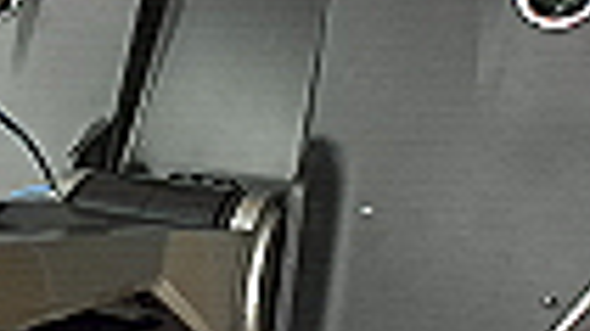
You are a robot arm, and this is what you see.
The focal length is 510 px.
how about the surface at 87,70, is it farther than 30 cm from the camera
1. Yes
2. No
1. Yes
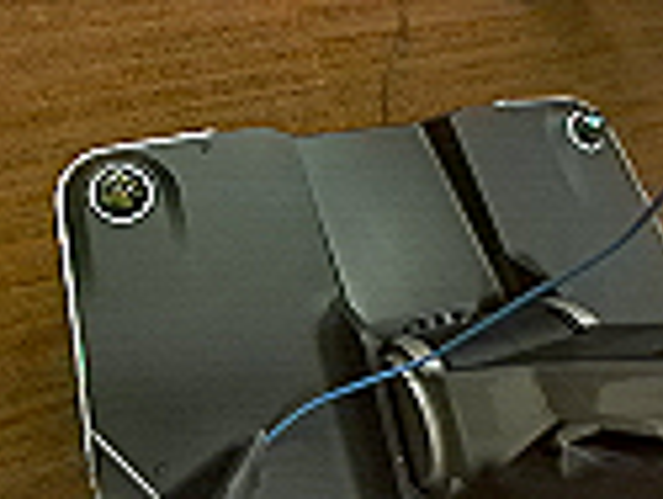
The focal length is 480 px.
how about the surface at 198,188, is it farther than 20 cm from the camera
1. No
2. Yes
2. Yes
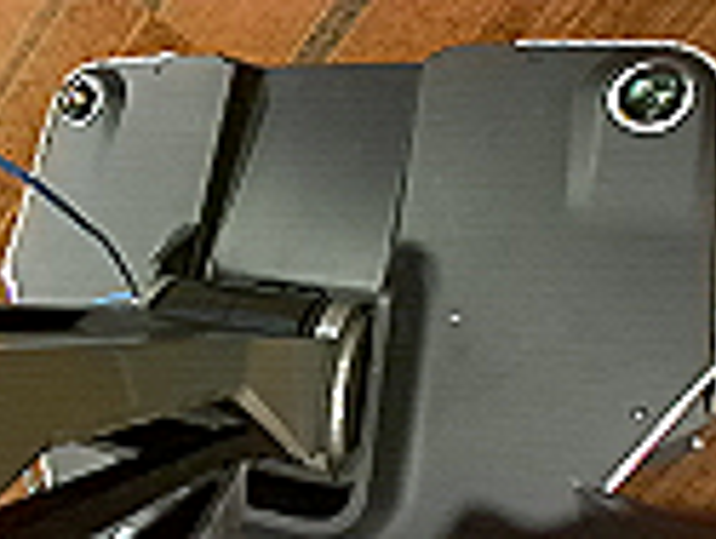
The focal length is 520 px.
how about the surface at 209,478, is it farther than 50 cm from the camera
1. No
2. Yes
1. No
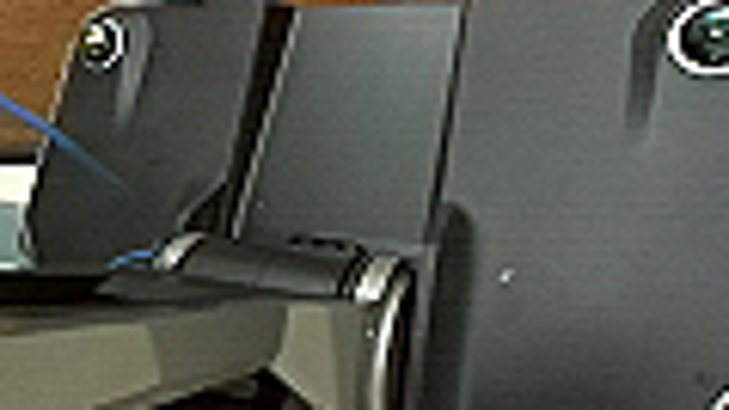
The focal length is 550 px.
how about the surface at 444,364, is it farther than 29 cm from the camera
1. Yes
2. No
1. Yes
